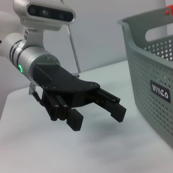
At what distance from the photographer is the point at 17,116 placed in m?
0.597

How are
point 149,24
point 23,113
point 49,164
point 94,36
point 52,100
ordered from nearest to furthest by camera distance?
point 52,100, point 49,164, point 149,24, point 23,113, point 94,36

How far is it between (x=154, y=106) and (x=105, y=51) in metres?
0.427

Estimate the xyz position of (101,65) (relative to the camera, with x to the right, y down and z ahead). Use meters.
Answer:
(0.052, -0.075, 0.789)

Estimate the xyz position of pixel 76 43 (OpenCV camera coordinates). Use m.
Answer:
(-0.032, -0.142, 0.741)

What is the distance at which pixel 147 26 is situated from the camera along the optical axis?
0.477 meters

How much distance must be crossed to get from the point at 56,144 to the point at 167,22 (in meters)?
0.344

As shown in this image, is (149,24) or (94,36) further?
(94,36)

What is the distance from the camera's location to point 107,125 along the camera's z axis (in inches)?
18.42

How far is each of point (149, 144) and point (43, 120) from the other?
0.871 ft

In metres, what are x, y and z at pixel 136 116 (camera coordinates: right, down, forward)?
(0.103, 0.062, 0.470)

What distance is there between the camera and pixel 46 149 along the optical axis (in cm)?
44.5

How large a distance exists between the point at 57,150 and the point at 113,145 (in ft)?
0.357

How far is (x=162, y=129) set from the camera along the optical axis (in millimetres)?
375

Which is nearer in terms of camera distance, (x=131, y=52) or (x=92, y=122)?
(x=131, y=52)

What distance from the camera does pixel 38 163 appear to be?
0.416m

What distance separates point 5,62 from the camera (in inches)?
28.39

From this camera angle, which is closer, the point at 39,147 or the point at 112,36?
the point at 39,147

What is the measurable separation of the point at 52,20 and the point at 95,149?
0.236m

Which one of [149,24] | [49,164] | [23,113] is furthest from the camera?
[23,113]

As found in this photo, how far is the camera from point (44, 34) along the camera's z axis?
2.323ft

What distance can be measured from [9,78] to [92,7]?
0.347m

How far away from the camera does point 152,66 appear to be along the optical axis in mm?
341
